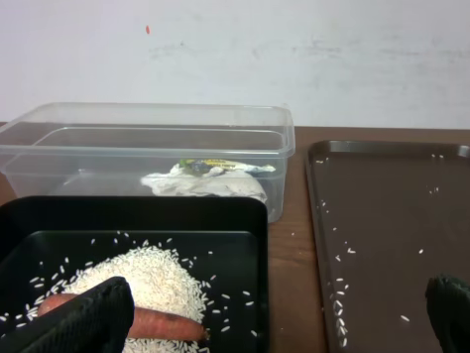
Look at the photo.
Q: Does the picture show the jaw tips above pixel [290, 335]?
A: Yes
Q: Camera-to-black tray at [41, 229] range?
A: 13.6 in
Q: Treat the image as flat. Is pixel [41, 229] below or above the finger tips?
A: Above
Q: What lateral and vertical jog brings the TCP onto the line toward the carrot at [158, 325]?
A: Left: 3.5 in; down: 5.2 in
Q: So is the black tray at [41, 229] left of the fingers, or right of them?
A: Left
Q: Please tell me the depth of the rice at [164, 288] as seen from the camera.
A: 11.4 in
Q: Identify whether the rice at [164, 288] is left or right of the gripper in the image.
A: Left
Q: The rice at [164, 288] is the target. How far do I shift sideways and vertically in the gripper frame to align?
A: Left: 4.0 in; down: 5.6 in
